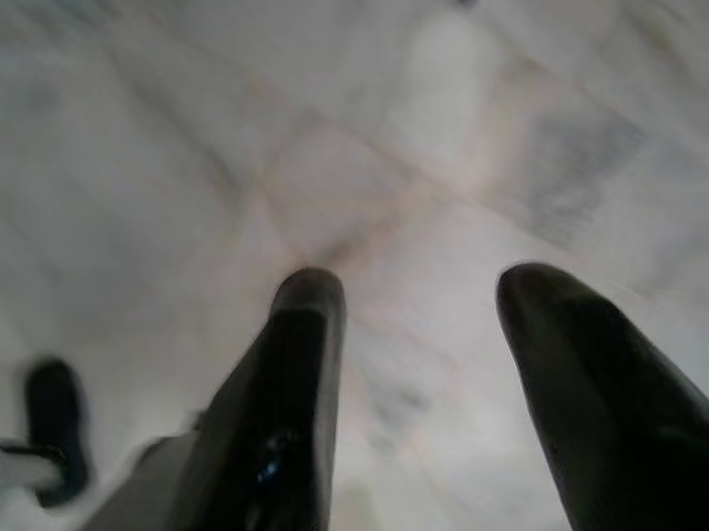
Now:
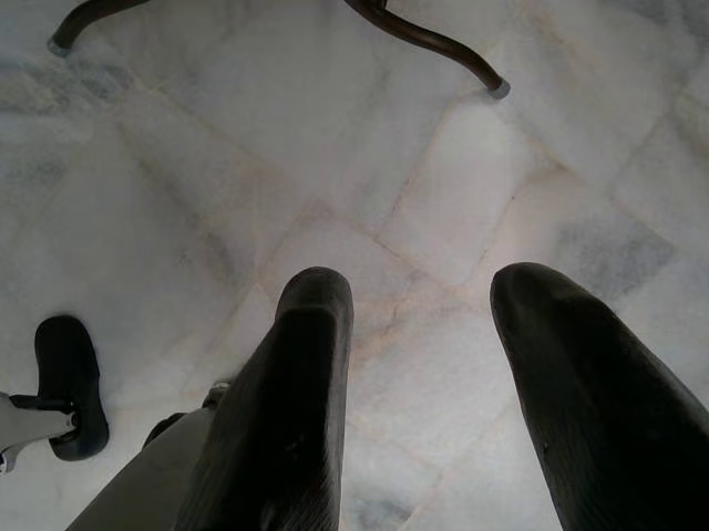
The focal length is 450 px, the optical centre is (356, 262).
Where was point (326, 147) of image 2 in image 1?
[312, 60]
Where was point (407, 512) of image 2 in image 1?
[426, 403]
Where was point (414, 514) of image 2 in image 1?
[434, 406]
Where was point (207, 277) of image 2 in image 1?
[209, 191]
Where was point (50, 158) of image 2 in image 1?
[43, 88]
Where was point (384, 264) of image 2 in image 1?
[379, 166]
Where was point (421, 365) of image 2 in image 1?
[423, 259]
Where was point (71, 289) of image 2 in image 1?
[74, 213]
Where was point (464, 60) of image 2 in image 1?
out of view
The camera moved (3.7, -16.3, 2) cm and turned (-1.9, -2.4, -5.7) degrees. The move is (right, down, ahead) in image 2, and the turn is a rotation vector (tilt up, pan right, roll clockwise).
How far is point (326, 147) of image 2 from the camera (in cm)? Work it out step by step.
In image 1: (312, 60)
Lens distortion: small
Without the rotation = (312, 60) rotated by (1.9, 2.4, 5.7) degrees = (352, 40)
Parallax in y = 40 − 147 = -107 px
Pixels from centre = 40 − 262 = -222 px
Depth = (focal length × move down − pixels from centre × move ahead) ÷ parallax = (450 × (-16.3) − (-222) × 2) ÷ (-107) = (-7335 − (-444)) ÷ (-107) = -6891 ÷ (-107) = 64.4 cm
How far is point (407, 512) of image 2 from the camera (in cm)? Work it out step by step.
In image 1: (426, 403)
Lens distortion: small
Without the rotation = (426, 403) rotated by (1.9, 2.4, 5.7) degrees = (431, 395)
Parallax in y = 395 − 512 = -117 px
Pixels from centre = 395 − 262 = 133 px
Depth = (focal length × move down − pixels from centre × move ahead) ÷ parallax = (450 × (-16.3) − 133 × 2) ÷ (-117) = (-7335 − 266) ÷ (-117) = -7601 ÷ (-117) = 65.0 cm
